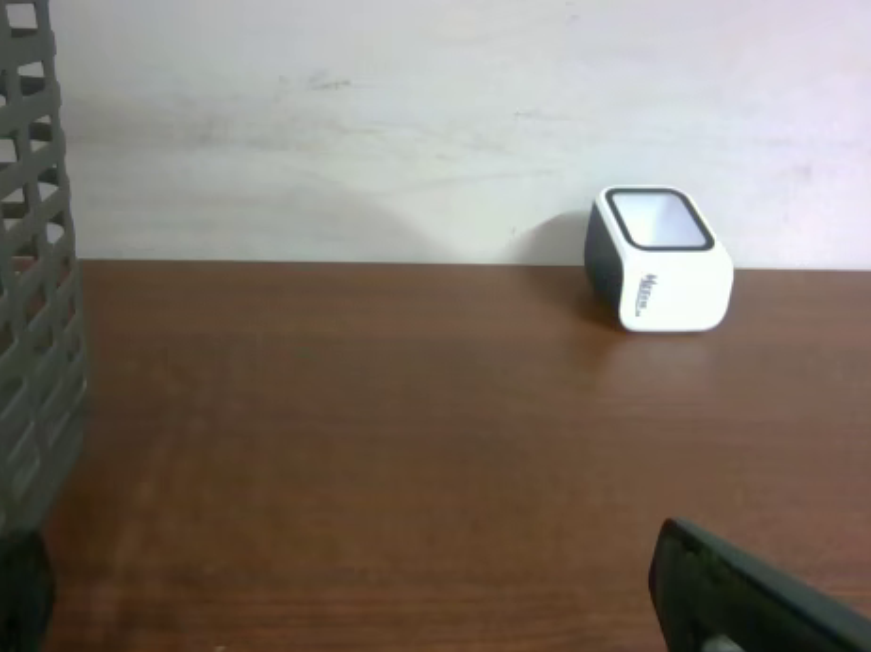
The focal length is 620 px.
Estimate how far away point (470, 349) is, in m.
0.460
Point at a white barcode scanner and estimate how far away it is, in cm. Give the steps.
Location: (658, 262)
Edges: (585, 259), (730, 259)
Span in pixels = 730 - 585 = 145 px
True span ≈ 11.5 cm
Distance from the camera = focal length × true span / span in pixels = 620 × 11.5 / 145 = 49.2 cm
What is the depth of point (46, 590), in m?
0.095
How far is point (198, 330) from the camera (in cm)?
48.7
